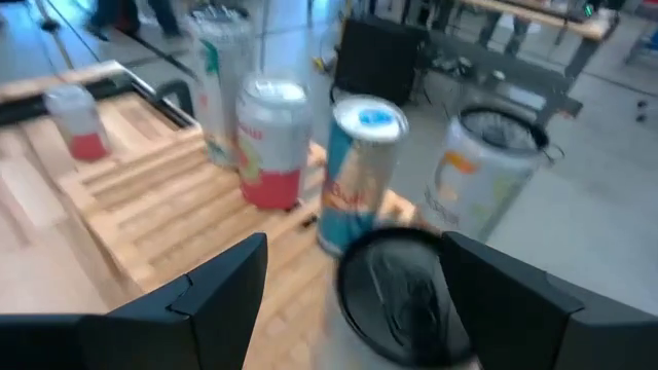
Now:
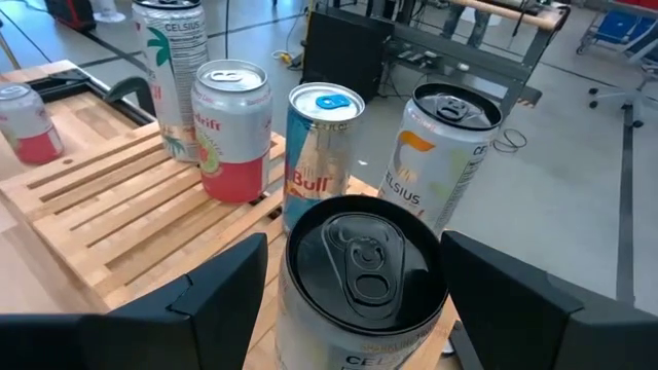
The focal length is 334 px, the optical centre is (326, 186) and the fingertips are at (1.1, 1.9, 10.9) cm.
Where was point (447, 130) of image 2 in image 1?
[492, 153]
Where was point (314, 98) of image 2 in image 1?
[357, 114]
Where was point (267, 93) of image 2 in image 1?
[309, 104]
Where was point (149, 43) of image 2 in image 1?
[199, 53]
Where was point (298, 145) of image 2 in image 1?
[339, 159]
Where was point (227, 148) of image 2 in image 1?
[268, 157]
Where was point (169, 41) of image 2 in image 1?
[218, 53]
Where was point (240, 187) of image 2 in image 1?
[277, 195]
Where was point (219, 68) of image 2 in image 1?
[264, 79]
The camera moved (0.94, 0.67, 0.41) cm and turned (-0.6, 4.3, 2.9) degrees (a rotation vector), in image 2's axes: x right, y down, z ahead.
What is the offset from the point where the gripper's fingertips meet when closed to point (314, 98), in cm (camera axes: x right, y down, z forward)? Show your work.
Match in image 1: (357, 114)
Lens distortion: small
Without the rotation = (357, 114) rotated by (0.6, -4.3, -2.9) degrees = (328, 110)
Shift in x = 328 - 314 = 14 px
Pixels from centre = 328 - 326 = 2 px
Depth = (focal length × move right - pixels from centre × move ahead) / shift = (334 × 0.94 - 2 × 0.41) / 14 = (313.96 - 0.82) / 14 = 313.14 / 14 = 22.4 cm
Right of the camera = (x - centre x) × depth / focal length = (314 - 326) × 22.4 / 334 = -0.8 cm
Down from the camera = (y - centre y) × depth / focal length = (98 - 186) × 22.4 / 334 = -5.9 cm
Offset = (right, down, depth) - fingertips = (-0.8, -5.9, 22.4) - (1.1, 1.9, 10.9) = (-1.9, -7.8, 11.5) cm
Is that point where the fingertips would close? no
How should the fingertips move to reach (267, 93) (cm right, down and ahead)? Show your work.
Match in image 1: (309, 104)
Lens distortion: small
Without the rotation = (309, 104) rotated by (0.6, -4.3, -2.9) degrees = (279, 101)
Shift in x = 279 - 267 = 12 px
Pixels from centre = 279 - 326 = -47 px
Depth = (focal length × move right - pixels from centre × move ahead) / shift = (334 × 0.94 - (-47) × 0.41) / 12 = (313.96 - (-19.27)) / 12 = 333.23 / 12 = 27.8 cm
Right of the camera ≈ -4.9 cm
Down from the camera ≈ -7.9 cm
Offset = (right, down, depth) - fingertips = (-4.9, -7.9, 27.8) - (1.1, 1.9, 10.9) = (-6.0, -9.8, 16.9) cm
Is that point where the fingertips would close? no
